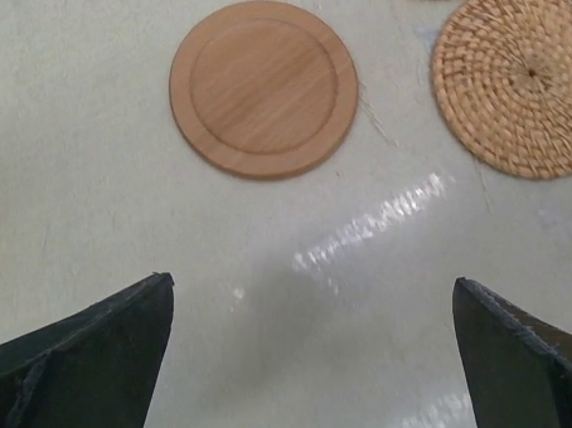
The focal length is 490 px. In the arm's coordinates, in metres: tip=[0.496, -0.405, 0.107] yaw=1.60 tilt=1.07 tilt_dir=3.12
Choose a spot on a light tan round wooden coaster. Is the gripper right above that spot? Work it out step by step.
Light tan round wooden coaster: at (262, 81)
Spot straight below the gripper: (303, 296)
Gap right in the picture ≈ -0.022 m
Gap up in the picture ≈ 0.103 m
Picture right, in the arm's axes = (cos(yaw), sin(yaw)) = (cos(1.60), sin(1.60)) = (-0.029, 1.000)
Picture up, in the arm's axes = (-sin(yaw), cos(yaw)) = (-1.000, -0.029)
Move = gap right × picture right + gap up × picture up = -0.022 × (-0.029, 1.000) + 0.103 × (-1.000, -0.029) = (-0.102, -0.025) m
Target = tip + move = (0.496, -0.405) + (-0.102, -0.025) = (0.394, -0.430) m
Distance to move = √((-0.102)² + (-0.025)²) = 0.105 m
Lined up (within 0.02 m)? 0.105 ≥ 0.02, so no
